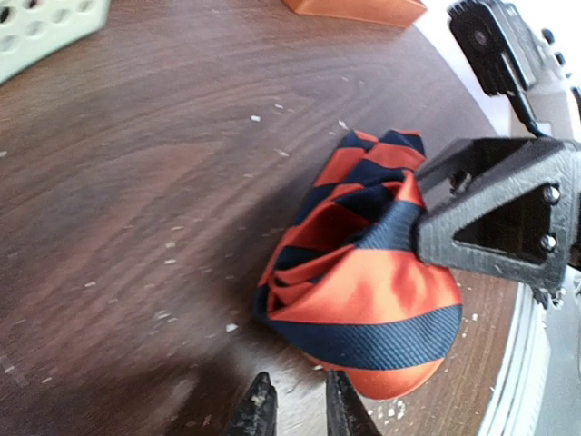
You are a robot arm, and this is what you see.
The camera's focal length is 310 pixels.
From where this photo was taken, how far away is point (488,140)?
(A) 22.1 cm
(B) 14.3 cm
B
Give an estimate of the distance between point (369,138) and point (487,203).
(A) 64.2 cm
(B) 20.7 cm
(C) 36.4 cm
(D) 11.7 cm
D
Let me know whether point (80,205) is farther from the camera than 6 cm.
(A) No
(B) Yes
B
